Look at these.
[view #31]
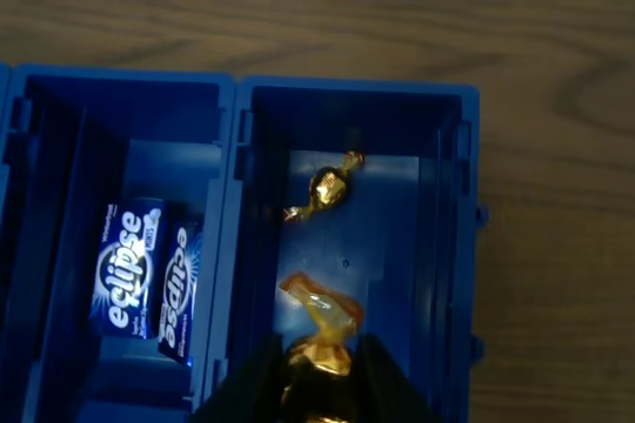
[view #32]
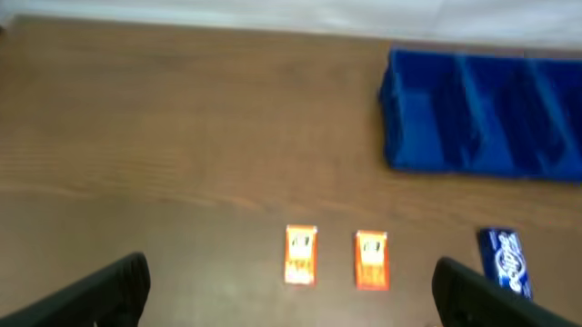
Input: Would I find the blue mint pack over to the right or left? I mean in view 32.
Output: Right
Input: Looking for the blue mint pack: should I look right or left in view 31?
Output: Left
